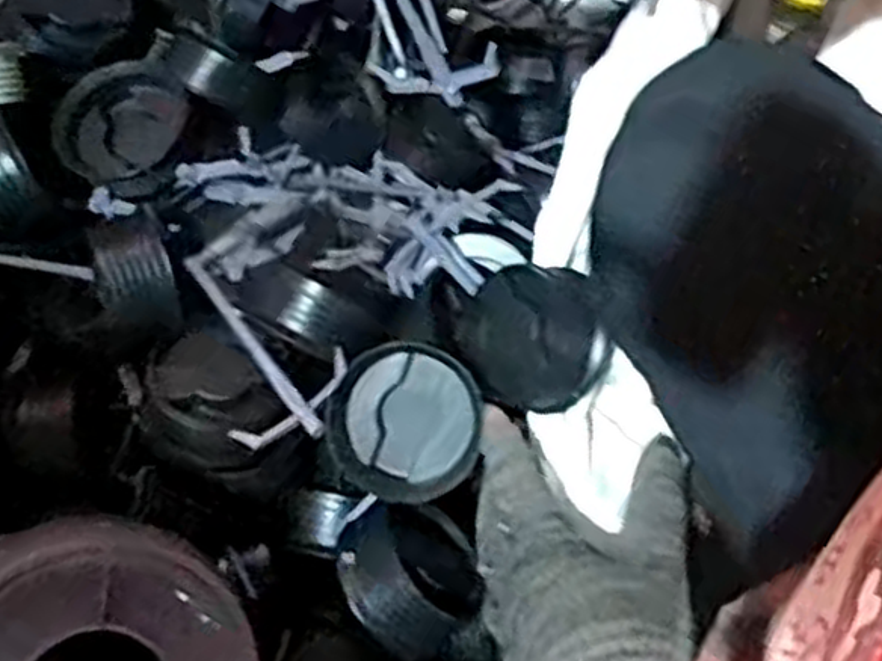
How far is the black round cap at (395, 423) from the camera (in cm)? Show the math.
Edges: (404, 342), (404, 505)
Real size ≈ 8.1 cm
Size in the image = 505 - 342 = 163 px
Focal length ≈ 1040 px
Distance from the camera = focal length · real size / size in the image = 1040 · 8.1 / 163 = 51.7 cm
